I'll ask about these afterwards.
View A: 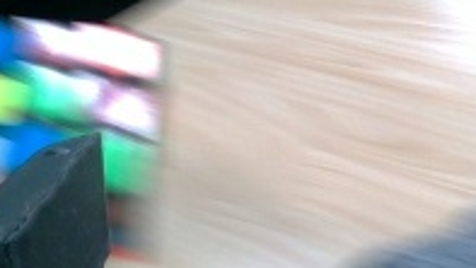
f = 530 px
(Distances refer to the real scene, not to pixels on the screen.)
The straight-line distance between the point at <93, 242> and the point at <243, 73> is 34.5 cm.
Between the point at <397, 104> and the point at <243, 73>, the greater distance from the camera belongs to the point at <243, 73>.
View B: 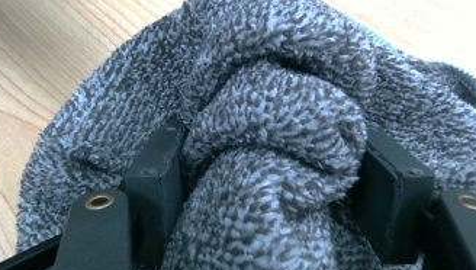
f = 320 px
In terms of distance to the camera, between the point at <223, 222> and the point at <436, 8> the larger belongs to the point at <436, 8>.
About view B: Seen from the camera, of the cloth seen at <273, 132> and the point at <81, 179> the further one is the point at <81, 179>.
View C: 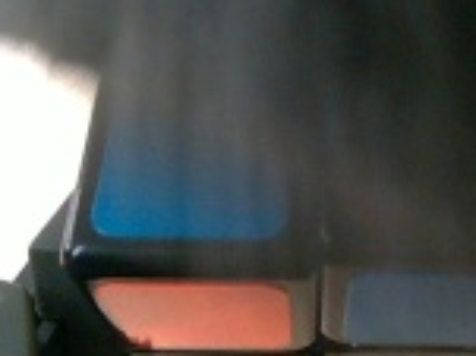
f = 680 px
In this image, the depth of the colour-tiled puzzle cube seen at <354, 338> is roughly 7.5 cm.
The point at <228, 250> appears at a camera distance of 6.7 cm.
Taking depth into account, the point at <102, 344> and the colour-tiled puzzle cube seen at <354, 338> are 2.8 cm apart.
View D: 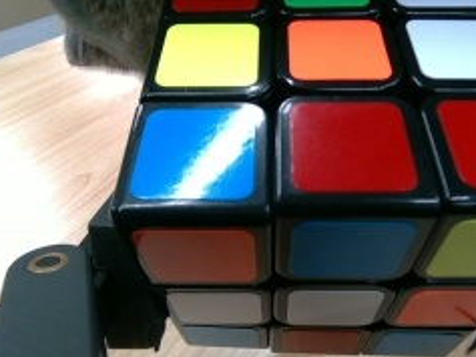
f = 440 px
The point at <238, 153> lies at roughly 6.1 cm from the camera.
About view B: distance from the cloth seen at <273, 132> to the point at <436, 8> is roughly 15.5 cm
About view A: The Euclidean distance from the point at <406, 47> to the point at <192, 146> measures 18.0 cm.
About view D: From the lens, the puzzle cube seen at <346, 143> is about 6.0 cm away.
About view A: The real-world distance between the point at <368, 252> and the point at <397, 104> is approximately 12.3 cm.
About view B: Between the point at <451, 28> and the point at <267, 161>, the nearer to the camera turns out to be the point at <267, 161>.
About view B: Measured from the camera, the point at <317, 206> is 6.7 cm away.
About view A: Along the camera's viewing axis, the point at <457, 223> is 25.6 cm out.
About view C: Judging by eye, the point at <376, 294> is 6.7 cm from the camera.
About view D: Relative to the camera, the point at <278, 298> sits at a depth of 7.6 cm.
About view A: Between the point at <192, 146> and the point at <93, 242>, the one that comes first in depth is the point at <93, 242>.
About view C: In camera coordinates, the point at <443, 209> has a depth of 6.3 cm.
